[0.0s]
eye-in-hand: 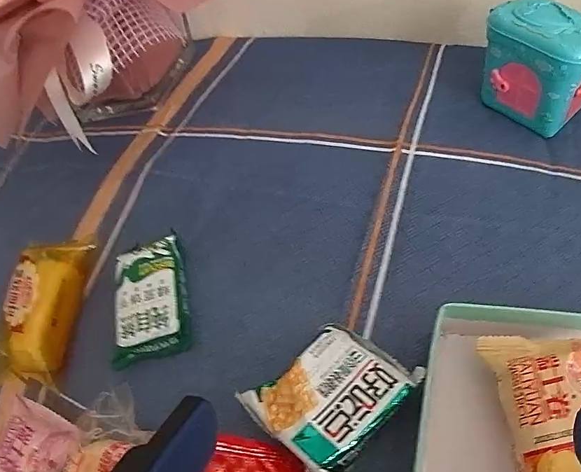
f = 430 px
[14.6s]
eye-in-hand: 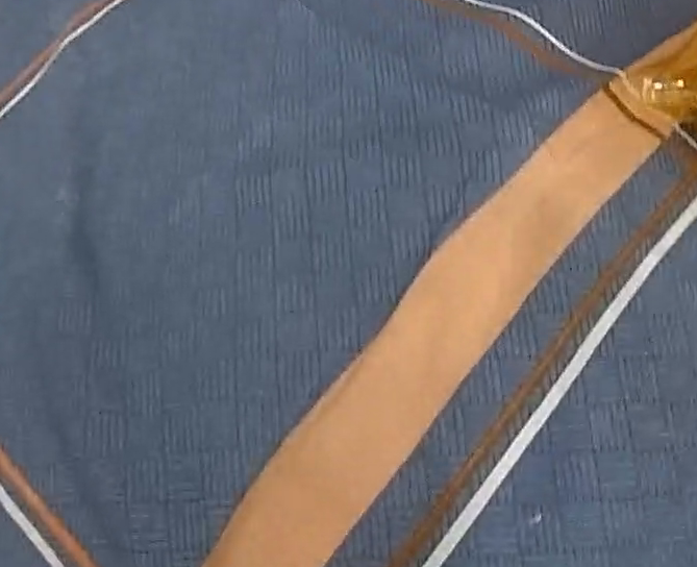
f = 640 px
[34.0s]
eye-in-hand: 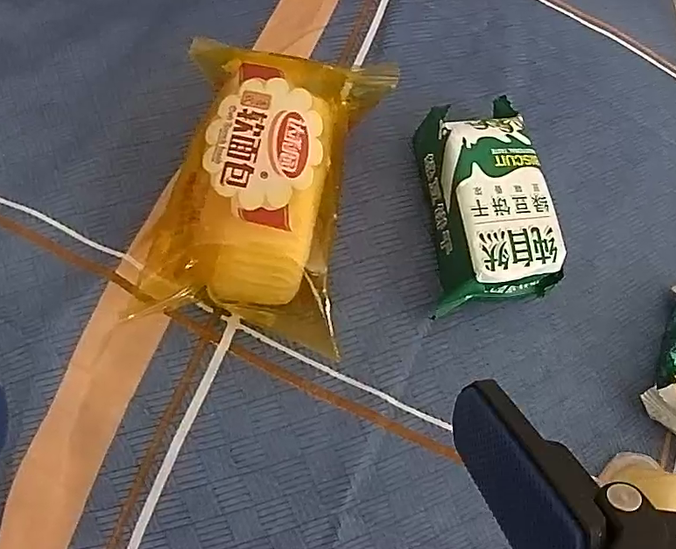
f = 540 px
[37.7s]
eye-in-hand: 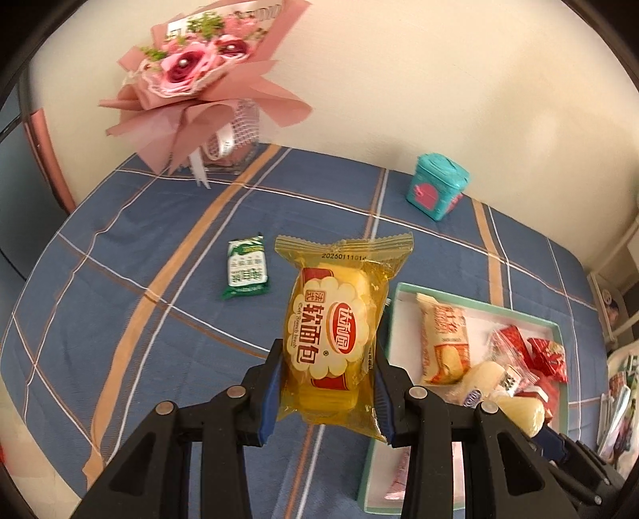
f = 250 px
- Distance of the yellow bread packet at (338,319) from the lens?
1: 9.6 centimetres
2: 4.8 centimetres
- 1: 9.6 centimetres
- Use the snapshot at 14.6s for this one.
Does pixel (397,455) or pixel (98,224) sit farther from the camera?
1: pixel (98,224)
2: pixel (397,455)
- 1: pixel (98,224)
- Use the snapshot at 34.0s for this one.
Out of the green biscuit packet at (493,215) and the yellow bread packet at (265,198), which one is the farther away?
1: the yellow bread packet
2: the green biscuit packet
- 2: the green biscuit packet
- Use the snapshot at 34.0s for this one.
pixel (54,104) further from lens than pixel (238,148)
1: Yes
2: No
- 1: Yes
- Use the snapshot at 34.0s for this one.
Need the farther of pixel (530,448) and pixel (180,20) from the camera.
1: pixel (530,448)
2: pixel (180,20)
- 2: pixel (180,20)
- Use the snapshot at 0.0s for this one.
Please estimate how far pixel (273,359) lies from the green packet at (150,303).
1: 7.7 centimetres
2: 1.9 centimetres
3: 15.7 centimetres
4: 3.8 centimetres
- 1: 7.7 centimetres
